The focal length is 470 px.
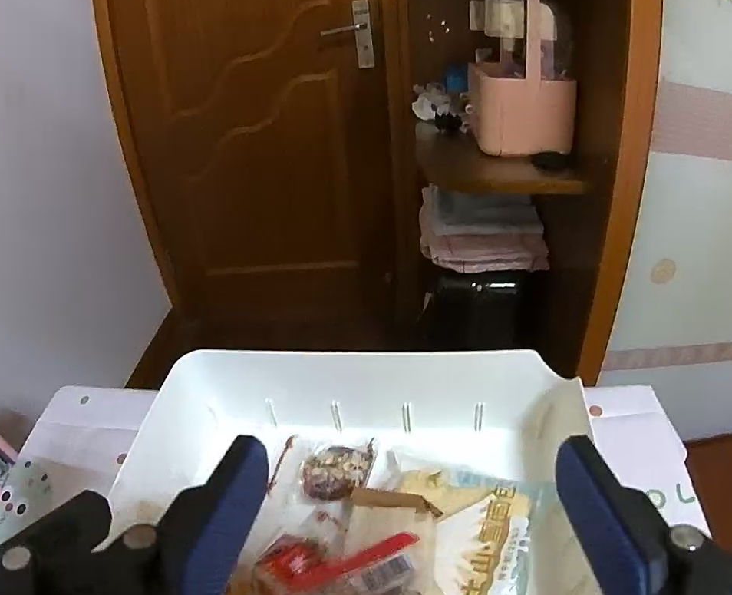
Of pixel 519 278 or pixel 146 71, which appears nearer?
pixel 519 278

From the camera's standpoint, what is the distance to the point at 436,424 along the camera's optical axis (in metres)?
0.383

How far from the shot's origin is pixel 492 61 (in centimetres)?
103.3

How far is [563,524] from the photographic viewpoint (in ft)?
0.917

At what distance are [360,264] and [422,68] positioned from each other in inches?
25.80

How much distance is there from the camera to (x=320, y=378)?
36.9 cm

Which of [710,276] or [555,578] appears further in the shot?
[710,276]

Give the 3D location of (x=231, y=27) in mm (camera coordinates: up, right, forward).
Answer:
(754, -392, 1123)

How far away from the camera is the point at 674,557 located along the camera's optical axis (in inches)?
2.42

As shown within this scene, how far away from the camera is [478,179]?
29.63 inches

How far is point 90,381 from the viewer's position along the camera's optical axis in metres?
1.186

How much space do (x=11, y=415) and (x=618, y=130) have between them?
134.7cm

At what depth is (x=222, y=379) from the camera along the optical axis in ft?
1.260

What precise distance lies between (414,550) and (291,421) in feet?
0.581

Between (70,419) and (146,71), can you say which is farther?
(146,71)

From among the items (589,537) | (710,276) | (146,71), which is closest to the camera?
(589,537)

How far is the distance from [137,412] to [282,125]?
104.1 centimetres

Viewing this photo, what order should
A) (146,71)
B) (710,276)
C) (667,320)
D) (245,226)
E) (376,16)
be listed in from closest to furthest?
(710,276), (667,320), (376,16), (146,71), (245,226)

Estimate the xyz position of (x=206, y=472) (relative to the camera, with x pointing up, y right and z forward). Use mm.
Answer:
(-149, -141, 372)

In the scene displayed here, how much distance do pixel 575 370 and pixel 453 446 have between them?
59.2cm

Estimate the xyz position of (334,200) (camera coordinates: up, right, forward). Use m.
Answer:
(0.294, -0.097, 1.410)

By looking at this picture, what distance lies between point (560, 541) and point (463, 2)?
1.198m

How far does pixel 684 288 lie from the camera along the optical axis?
2.442 feet
